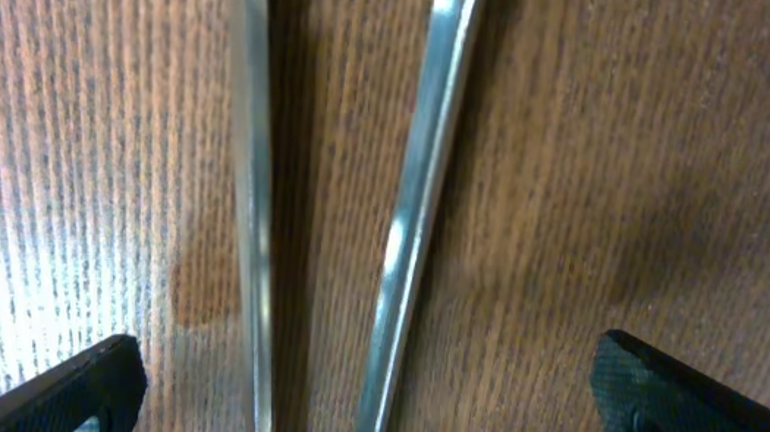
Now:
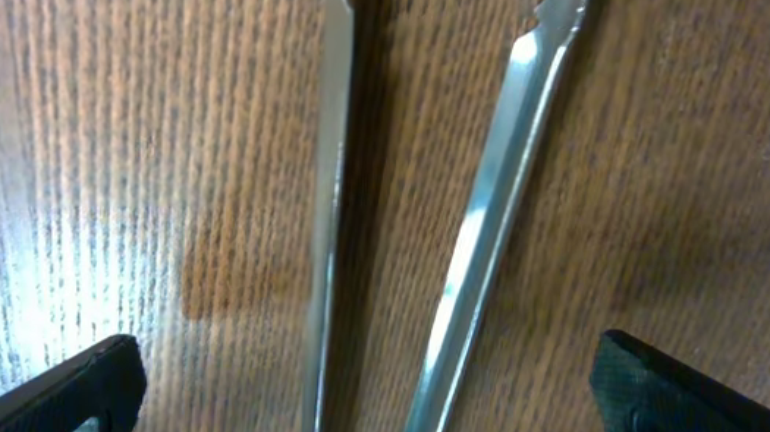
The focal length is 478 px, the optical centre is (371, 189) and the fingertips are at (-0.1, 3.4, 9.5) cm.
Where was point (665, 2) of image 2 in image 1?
out of view
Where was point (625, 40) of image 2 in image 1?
out of view
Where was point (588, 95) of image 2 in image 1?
[518, 47]
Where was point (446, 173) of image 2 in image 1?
[377, 136]
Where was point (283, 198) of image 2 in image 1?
[212, 170]
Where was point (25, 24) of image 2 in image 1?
out of view
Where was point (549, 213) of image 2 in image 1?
[487, 173]
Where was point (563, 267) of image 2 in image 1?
[506, 230]
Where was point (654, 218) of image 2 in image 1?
[596, 174]
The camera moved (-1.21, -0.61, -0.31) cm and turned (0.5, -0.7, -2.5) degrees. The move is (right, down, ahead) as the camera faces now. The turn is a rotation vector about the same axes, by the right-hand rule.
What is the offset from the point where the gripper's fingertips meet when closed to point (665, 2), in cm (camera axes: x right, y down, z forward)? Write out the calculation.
Same point in image 1: out of view, so can't triangulate
Depth by eye ~ 8.3 cm
Right of the camera = (x - centre x) * depth / focal length = (665 - 371) * 8.3 / 478 = 5.1 cm
Down from the camera = (y - centre y) * depth / focal length = (2 - 189) * 8.3 / 478 = -3.2 cm
From the fingertips = (right, down, depth) - fingertips = (5.1, -3.2, 8.3) - (-0.1, 3.4, 9.5) = (5.2, -6.6, -1.2) cm
Would the fingertips close on that exact spot? no
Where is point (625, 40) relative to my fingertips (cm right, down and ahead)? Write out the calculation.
Same point in image 1: out of view, so can't triangulate
Depth by eye ~ 8.5 cm
Right of the camera = (x - centre x) * depth / focal length = (625 - 371) * 8.5 / 478 = 4.5 cm
Down from the camera = (y - centre y) * depth / focal length = (40 - 189) * 8.5 / 478 = -2.6 cm
From the fingertips = (right, down, depth) - fingertips = (4.5, -2.6, 8.5) - (-0.1, 3.4, 9.5) = (4.6, -6.0, -1.0) cm
Would the fingertips close on that exact spot? no
